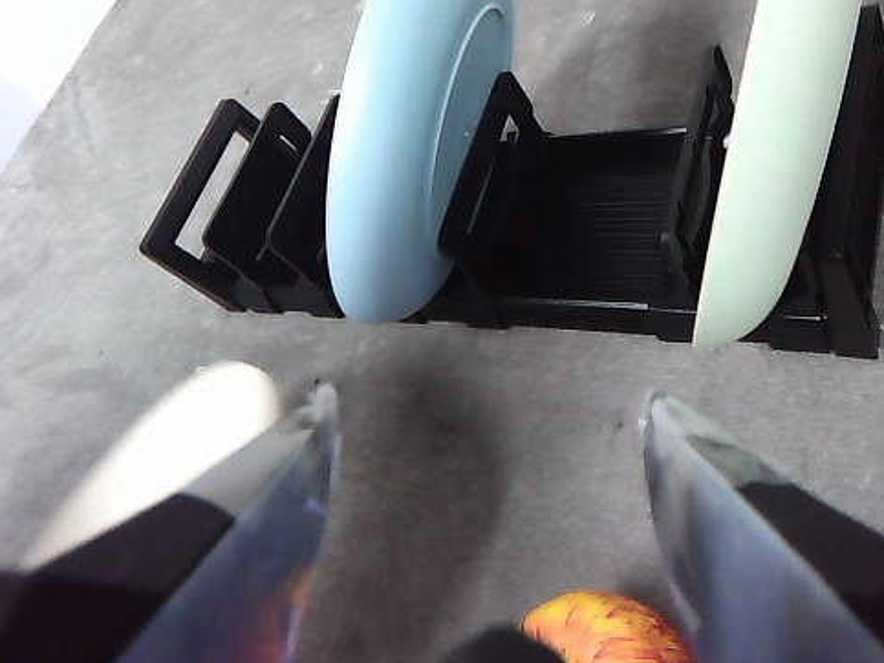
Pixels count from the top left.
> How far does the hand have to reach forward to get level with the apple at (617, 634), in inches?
Roughly 3.4in.
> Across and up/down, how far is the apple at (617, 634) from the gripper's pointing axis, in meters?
It's 0.040m right and 0.136m down.
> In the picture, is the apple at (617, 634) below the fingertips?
Yes.
